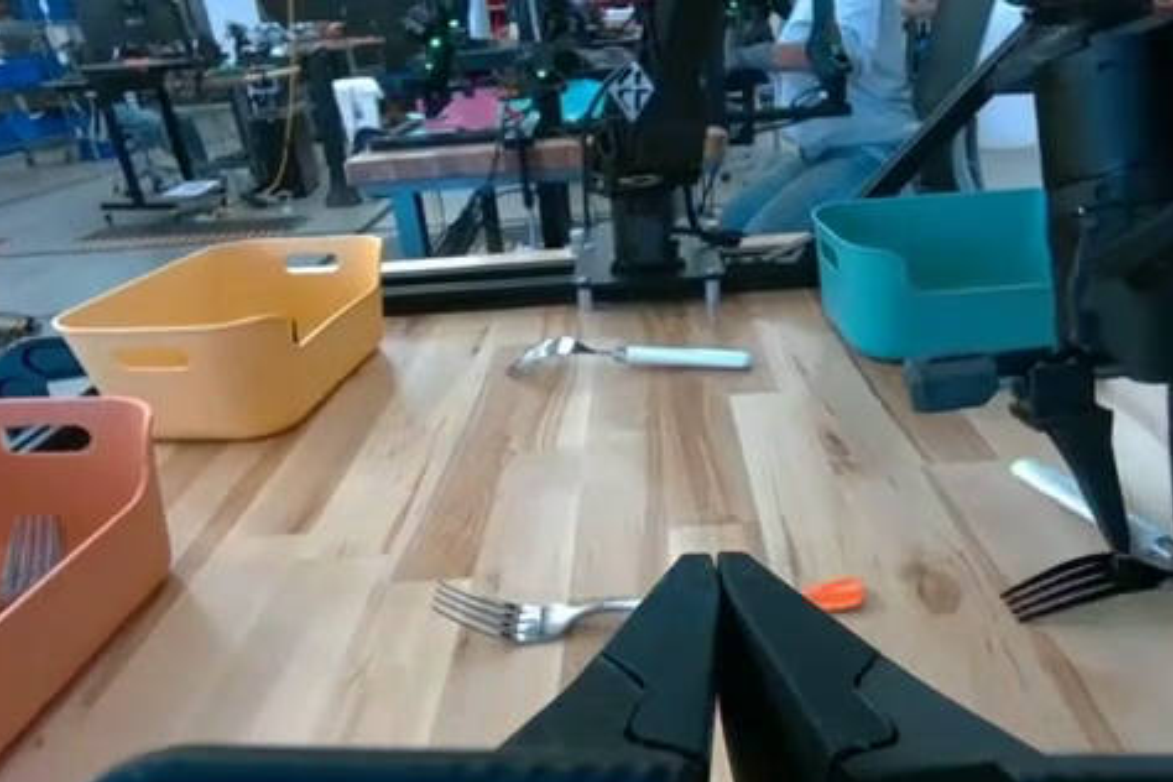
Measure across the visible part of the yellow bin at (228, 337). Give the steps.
Actual size ≈ 19.8 cm
Edge pixels: (72, 350), (383, 331)
Apparent size = √((383 − 72)² + (350 − 331)²) = 312 px
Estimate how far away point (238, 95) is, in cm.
491.8
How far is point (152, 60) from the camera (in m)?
4.686
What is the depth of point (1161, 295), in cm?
25.7
